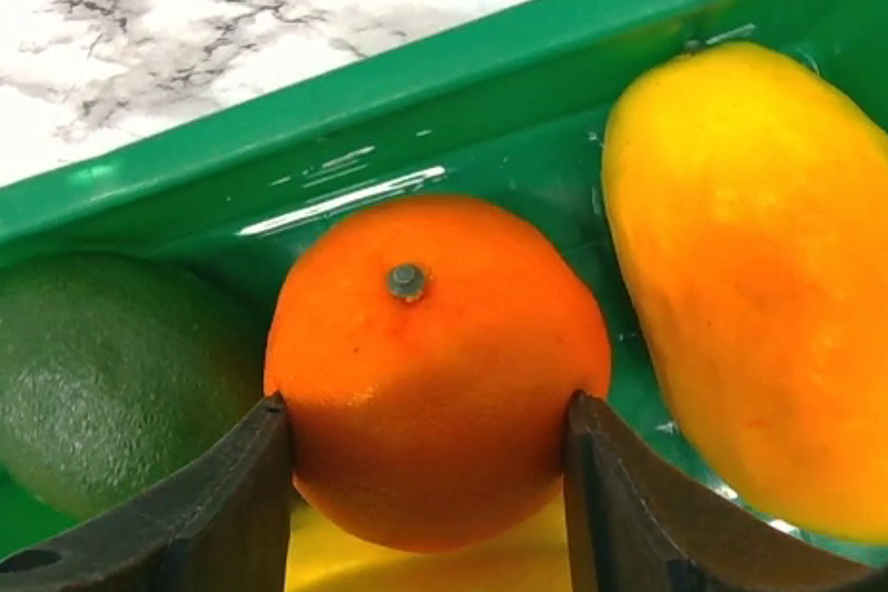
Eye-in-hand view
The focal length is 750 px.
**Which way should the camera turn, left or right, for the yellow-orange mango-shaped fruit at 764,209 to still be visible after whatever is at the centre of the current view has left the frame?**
right

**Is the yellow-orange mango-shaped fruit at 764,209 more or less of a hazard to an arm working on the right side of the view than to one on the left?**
more

